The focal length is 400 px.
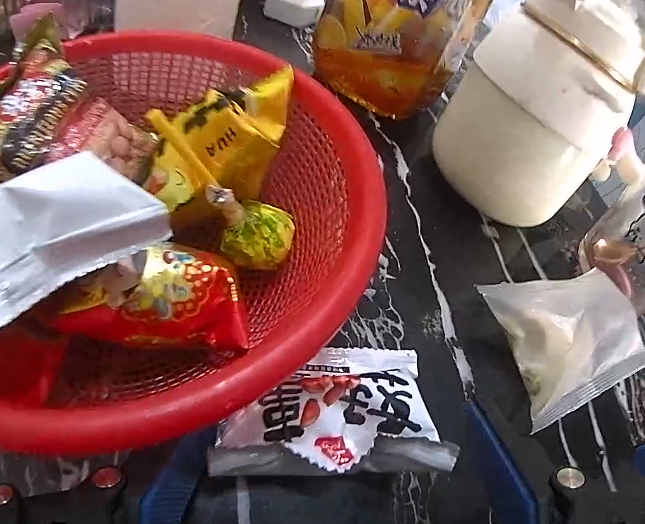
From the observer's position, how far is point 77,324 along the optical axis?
0.091 m

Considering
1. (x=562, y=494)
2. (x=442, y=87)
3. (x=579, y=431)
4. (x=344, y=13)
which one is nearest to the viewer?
(x=562, y=494)

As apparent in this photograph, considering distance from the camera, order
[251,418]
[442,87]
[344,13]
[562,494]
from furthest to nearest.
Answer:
1. [442,87]
2. [344,13]
3. [251,418]
4. [562,494]

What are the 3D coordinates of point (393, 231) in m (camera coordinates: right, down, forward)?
(0.035, -0.015, 0.198)

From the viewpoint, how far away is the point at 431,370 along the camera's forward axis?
15.5 cm

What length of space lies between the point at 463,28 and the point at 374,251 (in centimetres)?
19.2

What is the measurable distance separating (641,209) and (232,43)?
9.33 inches

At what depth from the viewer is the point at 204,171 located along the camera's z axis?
122 millimetres

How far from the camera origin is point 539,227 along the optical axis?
9.72 inches

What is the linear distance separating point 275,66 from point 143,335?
0.392 feet

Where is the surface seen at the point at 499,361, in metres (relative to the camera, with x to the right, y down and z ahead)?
(0.082, 0.045, 0.168)

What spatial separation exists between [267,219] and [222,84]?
77mm

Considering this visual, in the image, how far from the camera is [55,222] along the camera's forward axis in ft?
0.246

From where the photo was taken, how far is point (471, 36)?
0.222 metres

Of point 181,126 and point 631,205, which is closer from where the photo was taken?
point 181,126

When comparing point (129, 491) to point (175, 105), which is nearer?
point (129, 491)

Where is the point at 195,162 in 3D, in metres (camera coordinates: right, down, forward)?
(-0.043, -0.034, 0.127)

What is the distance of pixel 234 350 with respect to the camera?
110mm

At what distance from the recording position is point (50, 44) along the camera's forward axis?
0.394 feet

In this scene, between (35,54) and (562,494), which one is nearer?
(562,494)

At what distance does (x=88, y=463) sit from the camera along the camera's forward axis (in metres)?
0.099

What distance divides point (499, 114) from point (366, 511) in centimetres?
18.8

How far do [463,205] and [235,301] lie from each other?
6.59 inches
